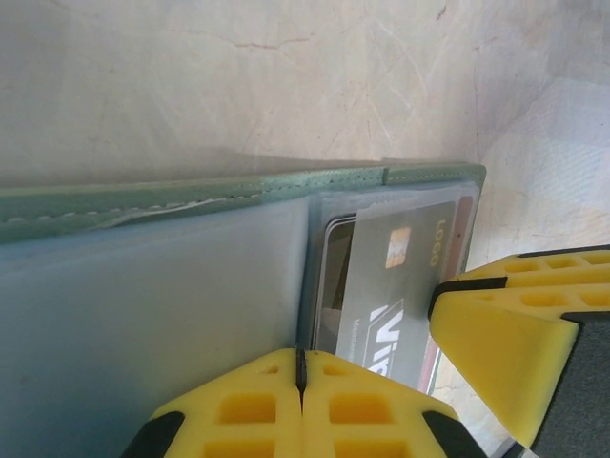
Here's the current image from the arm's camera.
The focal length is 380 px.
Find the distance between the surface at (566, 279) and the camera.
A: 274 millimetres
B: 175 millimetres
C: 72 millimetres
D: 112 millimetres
D: 112 millimetres
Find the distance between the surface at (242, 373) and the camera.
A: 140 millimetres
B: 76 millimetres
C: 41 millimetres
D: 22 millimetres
B: 76 millimetres
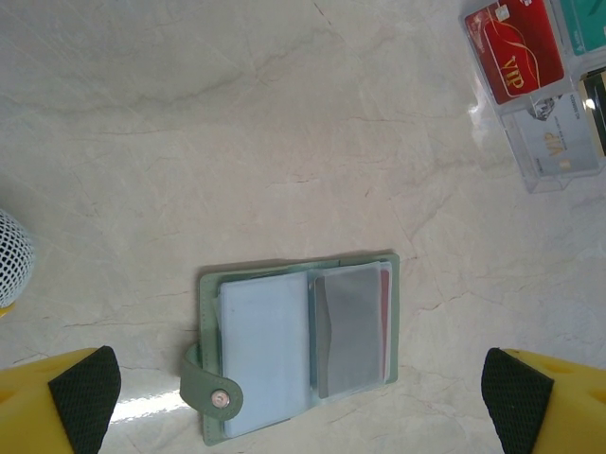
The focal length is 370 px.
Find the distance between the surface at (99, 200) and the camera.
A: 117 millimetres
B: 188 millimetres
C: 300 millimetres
B: 188 millimetres
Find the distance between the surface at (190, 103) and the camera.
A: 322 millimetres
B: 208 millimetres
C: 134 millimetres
B: 208 millimetres
